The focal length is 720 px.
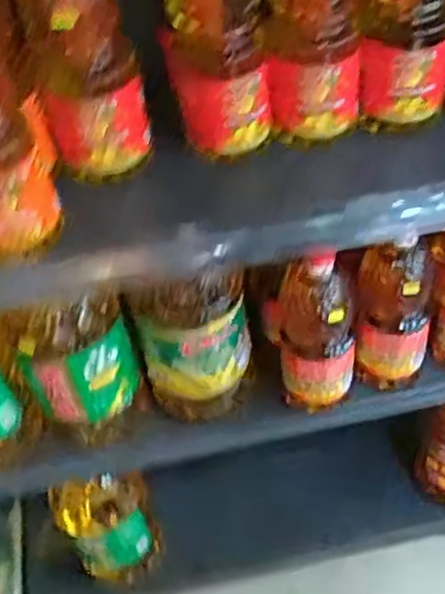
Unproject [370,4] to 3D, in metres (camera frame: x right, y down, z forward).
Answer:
(0.154, -0.300, 0.762)

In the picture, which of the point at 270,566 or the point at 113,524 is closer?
the point at 113,524

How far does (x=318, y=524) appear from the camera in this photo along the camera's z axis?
1.36 m

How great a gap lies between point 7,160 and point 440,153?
511 mm

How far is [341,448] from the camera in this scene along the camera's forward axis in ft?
4.12

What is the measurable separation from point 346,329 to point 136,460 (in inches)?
15.95

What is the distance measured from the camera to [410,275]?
0.93 meters

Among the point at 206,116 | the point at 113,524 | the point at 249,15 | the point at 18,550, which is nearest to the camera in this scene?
the point at 249,15

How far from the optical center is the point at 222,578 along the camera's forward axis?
4.672 feet

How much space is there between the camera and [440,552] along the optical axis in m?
1.44

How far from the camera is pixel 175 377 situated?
1037mm

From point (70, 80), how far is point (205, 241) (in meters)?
0.22

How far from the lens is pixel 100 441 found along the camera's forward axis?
1.09 meters

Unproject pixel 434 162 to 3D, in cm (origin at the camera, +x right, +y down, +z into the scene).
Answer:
(27.1, -17.1, 91.6)

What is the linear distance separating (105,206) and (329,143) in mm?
278

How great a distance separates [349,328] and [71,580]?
32.42 inches

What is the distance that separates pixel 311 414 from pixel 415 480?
1.079ft

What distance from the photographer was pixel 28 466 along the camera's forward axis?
3.677ft

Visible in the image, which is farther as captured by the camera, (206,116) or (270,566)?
(270,566)

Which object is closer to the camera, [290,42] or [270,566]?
[290,42]

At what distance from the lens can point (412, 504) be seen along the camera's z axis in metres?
1.33

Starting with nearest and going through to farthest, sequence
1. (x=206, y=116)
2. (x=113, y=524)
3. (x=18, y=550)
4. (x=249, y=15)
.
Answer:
(x=249, y=15) → (x=206, y=116) → (x=113, y=524) → (x=18, y=550)

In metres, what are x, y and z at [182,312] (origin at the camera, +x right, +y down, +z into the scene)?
(-0.049, 0.021, 0.921)
